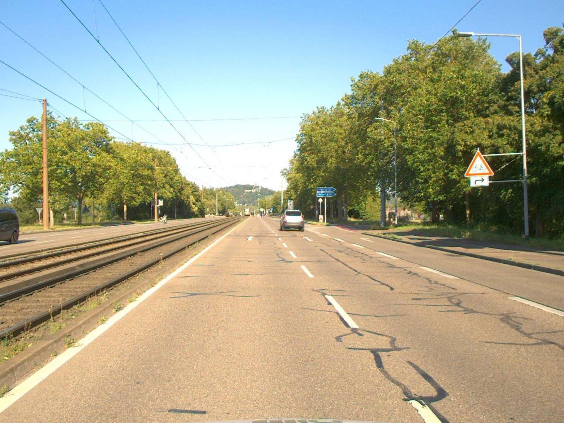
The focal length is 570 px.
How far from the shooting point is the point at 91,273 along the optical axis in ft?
51.5

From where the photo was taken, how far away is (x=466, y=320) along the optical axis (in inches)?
324

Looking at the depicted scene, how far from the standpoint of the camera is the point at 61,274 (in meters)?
15.2

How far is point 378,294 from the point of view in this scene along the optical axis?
10.7 metres

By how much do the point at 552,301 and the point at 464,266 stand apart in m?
6.44

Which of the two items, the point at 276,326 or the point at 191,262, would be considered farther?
the point at 191,262

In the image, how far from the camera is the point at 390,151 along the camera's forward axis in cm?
5082

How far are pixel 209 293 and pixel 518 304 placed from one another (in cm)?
546

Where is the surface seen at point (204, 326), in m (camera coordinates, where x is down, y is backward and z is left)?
(1.48, -7.62, 1.04)

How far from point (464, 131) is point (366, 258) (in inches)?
429

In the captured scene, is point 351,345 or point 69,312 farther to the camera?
point 69,312

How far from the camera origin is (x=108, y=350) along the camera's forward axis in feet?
20.5

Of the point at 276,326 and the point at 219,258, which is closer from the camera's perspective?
the point at 276,326

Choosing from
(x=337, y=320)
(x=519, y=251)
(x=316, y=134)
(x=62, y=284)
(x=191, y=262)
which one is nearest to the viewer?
(x=337, y=320)

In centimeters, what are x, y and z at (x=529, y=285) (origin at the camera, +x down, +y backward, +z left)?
(152, -1242, -534)

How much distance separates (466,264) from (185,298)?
1028cm

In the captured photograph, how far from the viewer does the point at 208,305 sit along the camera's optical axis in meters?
9.37

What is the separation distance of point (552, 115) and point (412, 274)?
283 inches

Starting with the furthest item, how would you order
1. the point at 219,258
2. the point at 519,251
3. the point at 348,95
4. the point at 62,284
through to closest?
the point at 348,95 → the point at 519,251 → the point at 219,258 → the point at 62,284

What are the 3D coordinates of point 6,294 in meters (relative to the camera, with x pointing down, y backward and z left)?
(1.49, -10.56, 5.16)

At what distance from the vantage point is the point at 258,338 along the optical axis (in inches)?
270

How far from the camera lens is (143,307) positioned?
29.7 feet

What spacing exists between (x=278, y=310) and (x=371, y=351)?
2.86 metres
